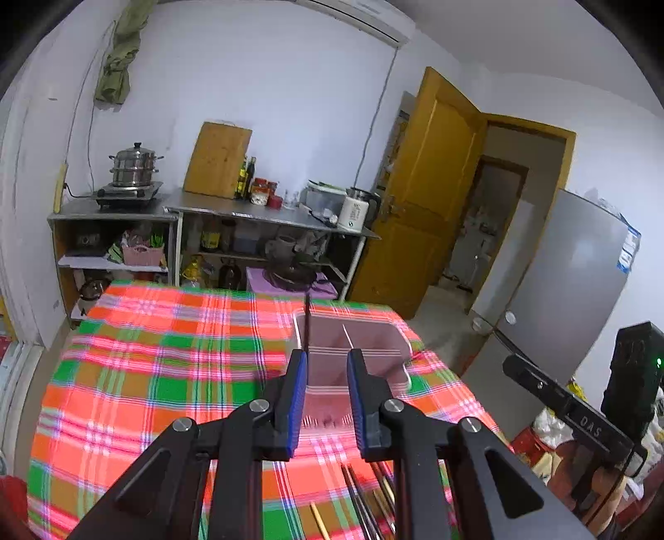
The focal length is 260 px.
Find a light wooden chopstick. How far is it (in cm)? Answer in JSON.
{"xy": [312, 505], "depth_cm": 21.4}
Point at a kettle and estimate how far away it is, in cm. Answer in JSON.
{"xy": [353, 214], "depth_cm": 135.9}
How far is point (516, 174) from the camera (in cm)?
234.2
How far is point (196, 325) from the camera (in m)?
0.427
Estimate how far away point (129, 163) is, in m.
0.815
